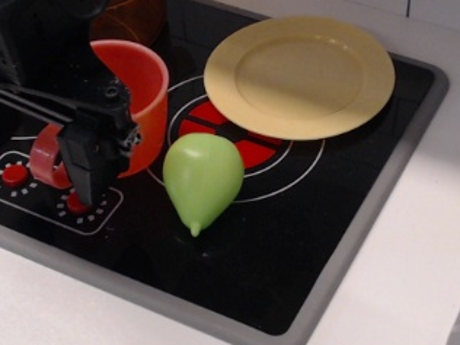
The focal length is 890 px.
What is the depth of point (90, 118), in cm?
32.8
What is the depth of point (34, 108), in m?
0.344
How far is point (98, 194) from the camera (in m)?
0.356
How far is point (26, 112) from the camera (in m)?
0.350
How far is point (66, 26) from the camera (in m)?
0.328
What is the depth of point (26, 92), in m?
0.323
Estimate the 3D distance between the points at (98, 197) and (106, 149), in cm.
3.0
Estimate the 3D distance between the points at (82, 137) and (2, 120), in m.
0.074
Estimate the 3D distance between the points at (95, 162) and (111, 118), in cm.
1.8
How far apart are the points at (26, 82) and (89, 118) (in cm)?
2.6
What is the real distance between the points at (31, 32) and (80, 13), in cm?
2.9
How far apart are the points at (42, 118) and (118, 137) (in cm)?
3.7
